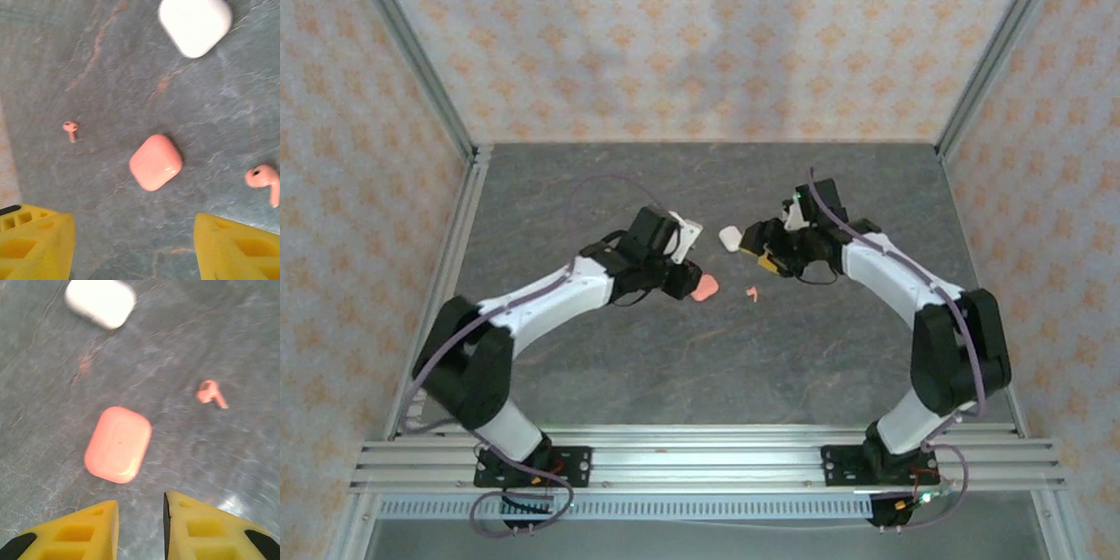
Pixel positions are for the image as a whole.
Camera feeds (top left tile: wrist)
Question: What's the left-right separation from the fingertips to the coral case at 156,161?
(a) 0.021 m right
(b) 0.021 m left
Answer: (a)

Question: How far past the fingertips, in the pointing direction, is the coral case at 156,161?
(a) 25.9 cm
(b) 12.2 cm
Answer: (b)

